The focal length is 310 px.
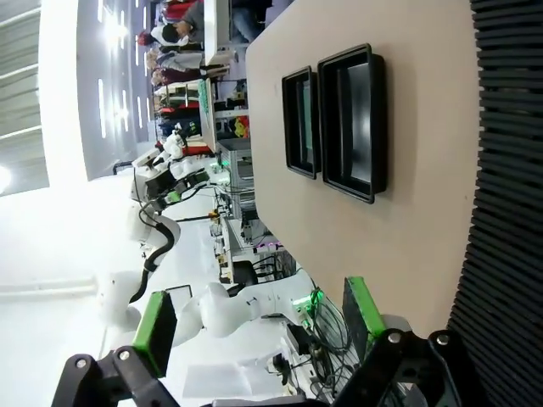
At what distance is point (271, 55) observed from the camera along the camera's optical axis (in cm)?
70.7

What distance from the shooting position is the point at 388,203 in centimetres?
36.7

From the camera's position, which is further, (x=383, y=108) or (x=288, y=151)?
(x=288, y=151)

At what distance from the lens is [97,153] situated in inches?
174.67

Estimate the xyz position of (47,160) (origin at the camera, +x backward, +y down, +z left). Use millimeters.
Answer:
(-3627, -742, 3364)

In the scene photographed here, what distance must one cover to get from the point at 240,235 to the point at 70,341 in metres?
2.832

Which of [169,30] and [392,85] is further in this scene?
[169,30]

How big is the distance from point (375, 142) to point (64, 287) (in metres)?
5.538

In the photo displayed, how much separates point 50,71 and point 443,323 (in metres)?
4.955

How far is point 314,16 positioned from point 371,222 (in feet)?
1.188

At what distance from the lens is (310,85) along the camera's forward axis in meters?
0.459

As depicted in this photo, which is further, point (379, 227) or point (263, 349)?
point (263, 349)

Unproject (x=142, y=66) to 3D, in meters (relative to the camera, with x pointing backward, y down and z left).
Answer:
(-6.556, -3.585, 3.254)

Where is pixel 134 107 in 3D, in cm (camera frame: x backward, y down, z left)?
(-672.7, -255.2, 343.8)

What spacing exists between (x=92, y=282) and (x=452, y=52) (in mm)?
5445

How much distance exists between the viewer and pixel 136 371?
7.9cm

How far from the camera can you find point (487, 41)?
165 millimetres

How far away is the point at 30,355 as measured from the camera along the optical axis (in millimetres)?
2819

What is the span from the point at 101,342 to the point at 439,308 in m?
4.264

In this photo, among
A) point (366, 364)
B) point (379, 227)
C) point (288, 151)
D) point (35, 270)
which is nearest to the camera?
point (366, 364)

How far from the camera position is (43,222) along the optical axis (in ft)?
12.670

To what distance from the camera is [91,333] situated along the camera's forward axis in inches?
137.04

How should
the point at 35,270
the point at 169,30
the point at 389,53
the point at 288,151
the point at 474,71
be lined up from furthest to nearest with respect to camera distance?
the point at 35,270 → the point at 169,30 → the point at 288,151 → the point at 389,53 → the point at 474,71
